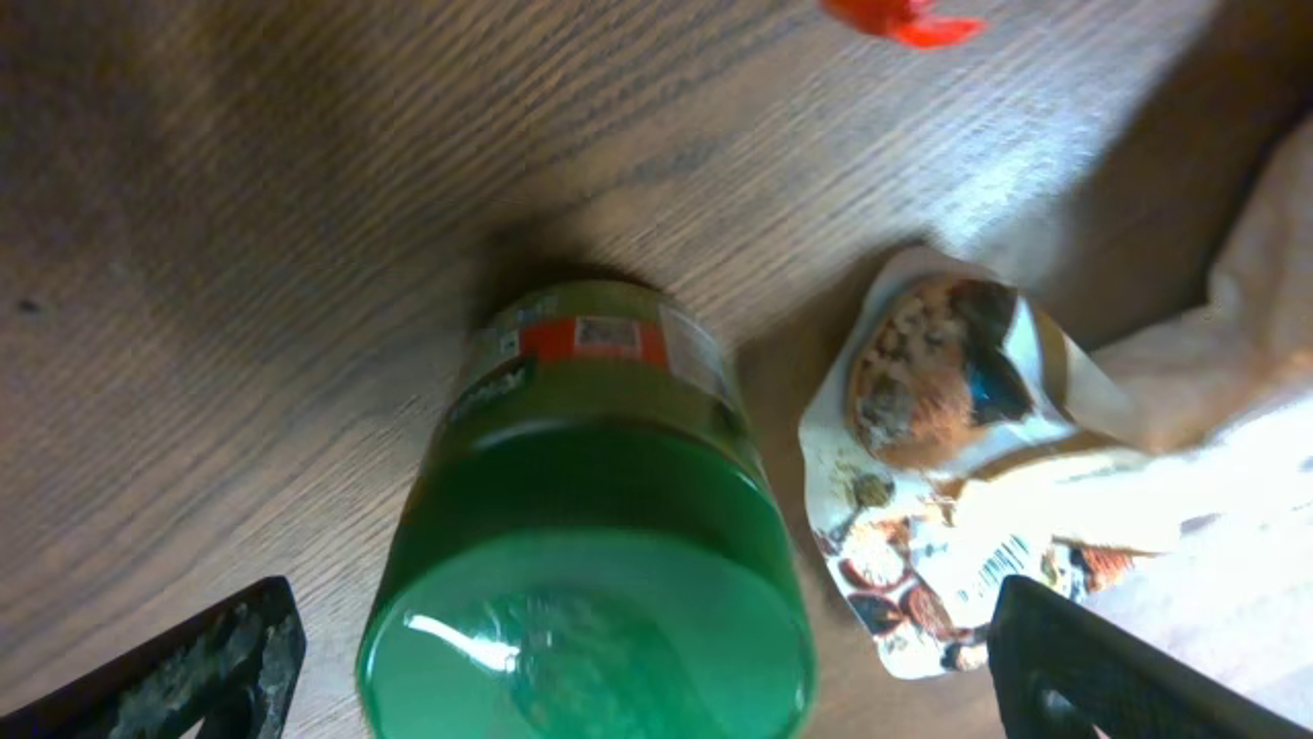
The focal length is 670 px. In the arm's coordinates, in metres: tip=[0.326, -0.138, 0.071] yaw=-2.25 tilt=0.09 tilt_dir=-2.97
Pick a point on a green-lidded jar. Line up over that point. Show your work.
Green-lidded jar: pixel (589, 614)
Going straight down, the gripper lands at: (649, 612)
Error right in the picture ≈ -0.008 m
Error up in the picture ≈ 0.008 m
Picture right, in the arm's axes = (cos(yaw), sin(yaw)) = (cos(-2.25), sin(-2.25)) = (-0.628, -0.778)
Picture up, in the arm's axes = (-sin(yaw), cos(yaw)) = (0.778, -0.628)
Move = error right × picture right + error up × picture up = -0.008 × (-0.628, -0.778) + 0.008 × (0.778, -0.628) = (0.011, 0.001) m
Goal = tip + move = (0.326, -0.138) + (0.011, 0.001) = (0.337, -0.137) m
Distance to move = √(0.011² + 0.001²) = 0.011 m
Lined up before the move (within 0.02 m)? 0.011 < 0.02, so yes
